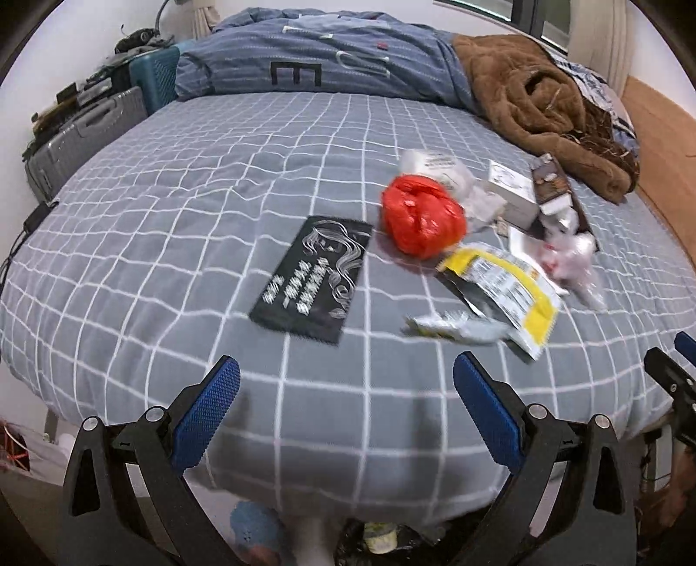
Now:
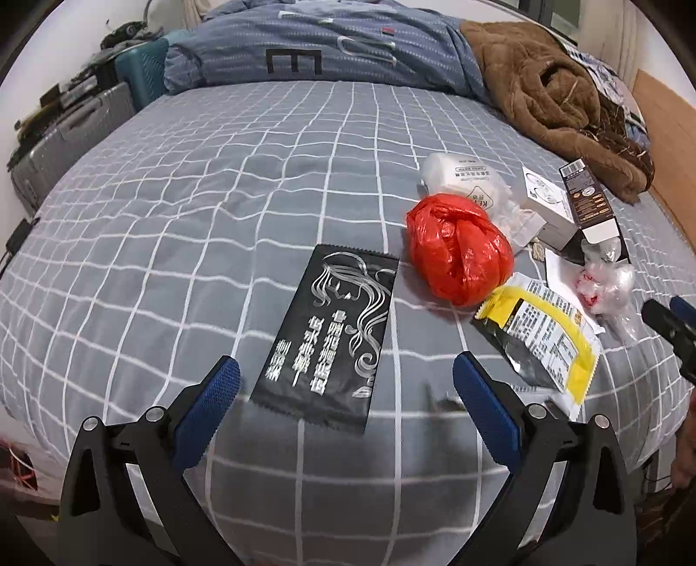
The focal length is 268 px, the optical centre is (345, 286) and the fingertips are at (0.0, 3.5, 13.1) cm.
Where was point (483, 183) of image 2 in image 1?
[448, 171]
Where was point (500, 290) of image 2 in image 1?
[460, 251]
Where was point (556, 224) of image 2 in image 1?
[517, 205]
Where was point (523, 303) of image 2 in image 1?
[479, 258]
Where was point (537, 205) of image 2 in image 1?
[499, 188]
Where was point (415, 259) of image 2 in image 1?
[386, 226]
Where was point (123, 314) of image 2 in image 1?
[145, 266]
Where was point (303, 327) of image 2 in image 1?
[294, 267]
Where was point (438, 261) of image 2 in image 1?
[401, 221]
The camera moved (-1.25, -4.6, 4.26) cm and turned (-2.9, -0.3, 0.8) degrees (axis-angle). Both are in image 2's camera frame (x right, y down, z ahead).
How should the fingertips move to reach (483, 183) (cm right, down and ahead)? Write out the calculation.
Same point in image 1: (448, 171)
Lens distortion: too large to triangulate
Depth ≈ 20.8 cm
Right of the camera ≈ 12.5 cm
Down from the camera ≈ -9.3 cm
Offset = (right, down, depth) − fingertips = (12.5, -9.3, 20.8) − (0.0, 3.5, 13.1) = (12.5, -12.8, 7.7) cm
Between the fingers? no
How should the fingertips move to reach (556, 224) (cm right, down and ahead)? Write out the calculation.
Same point in image 1: (517, 205)
Lens distortion: too large to triangulate
Depth ≈ 20.1 cm
Right of the camera ≈ 21.0 cm
Down from the camera ≈ -6.1 cm
Offset = (right, down, depth) − fingertips = (21.0, -6.1, 20.1) − (0.0, 3.5, 13.1) = (21.0, -9.6, 7.0) cm
Between the fingers? no
